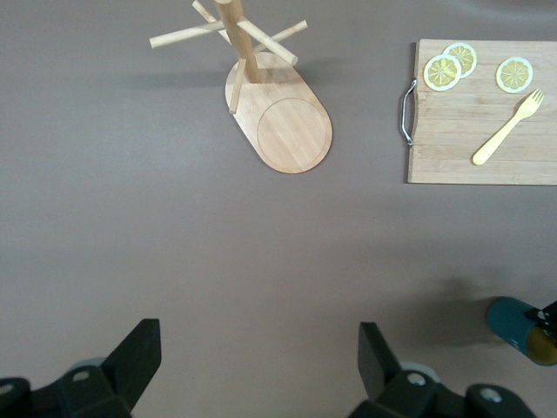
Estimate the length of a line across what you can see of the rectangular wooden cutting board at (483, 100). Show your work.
Physical size ≈ 23.7 cm
Opposite edges: (482, 183), (484, 41)
Size in pixels = √((484 - 482)² + (183 - 41)²) = 142 px
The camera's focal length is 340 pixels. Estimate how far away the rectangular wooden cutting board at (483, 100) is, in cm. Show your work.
Distance from the camera = focal length × physical size / size in pixels = 340 × 23.7 / 142 = 56.7 cm
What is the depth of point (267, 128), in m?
0.582
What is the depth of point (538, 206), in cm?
60.8
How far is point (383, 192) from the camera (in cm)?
60.6
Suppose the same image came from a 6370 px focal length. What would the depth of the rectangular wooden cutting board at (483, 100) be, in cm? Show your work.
Distance from the camera = focal length × physical size / size in pixels = 6370 × 23.7 / 142 = 1063.2 cm
